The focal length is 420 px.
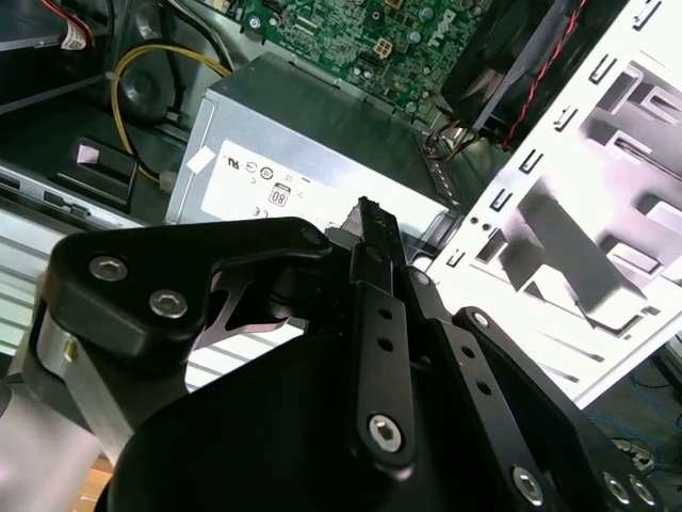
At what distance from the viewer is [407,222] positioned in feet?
0.74

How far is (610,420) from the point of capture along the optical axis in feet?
5.65

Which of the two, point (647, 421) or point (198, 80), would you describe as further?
point (647, 421)

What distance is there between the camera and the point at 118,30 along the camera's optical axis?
1.017ft

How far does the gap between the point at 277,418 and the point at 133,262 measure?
1.56 inches

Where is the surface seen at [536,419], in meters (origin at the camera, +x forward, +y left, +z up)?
(0.094, -0.044, -0.037)

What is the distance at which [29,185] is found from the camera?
0.696ft

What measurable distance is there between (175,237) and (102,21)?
0.31 m

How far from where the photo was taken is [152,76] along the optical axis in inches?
13.13

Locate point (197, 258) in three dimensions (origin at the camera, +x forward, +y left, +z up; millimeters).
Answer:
(87, 29, -1)

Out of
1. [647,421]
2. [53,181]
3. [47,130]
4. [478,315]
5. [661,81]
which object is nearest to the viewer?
[478,315]

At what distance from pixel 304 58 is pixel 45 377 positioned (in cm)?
29.3

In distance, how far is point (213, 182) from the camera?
21.7 cm

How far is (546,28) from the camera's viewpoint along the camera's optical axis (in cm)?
17.2

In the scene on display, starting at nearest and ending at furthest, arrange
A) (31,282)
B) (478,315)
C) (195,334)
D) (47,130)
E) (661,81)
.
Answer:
(195,334), (478,315), (31,282), (47,130), (661,81)

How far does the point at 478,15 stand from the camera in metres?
0.29

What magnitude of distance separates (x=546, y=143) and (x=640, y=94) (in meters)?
0.20

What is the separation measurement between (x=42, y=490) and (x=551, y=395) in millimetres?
455

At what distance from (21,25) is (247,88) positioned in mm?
147

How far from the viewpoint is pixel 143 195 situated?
0.26 m

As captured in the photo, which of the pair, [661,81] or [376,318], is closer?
[376,318]

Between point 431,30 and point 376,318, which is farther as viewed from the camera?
point 431,30

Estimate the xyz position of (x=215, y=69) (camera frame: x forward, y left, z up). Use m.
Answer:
(0.303, 0.089, 0.132)
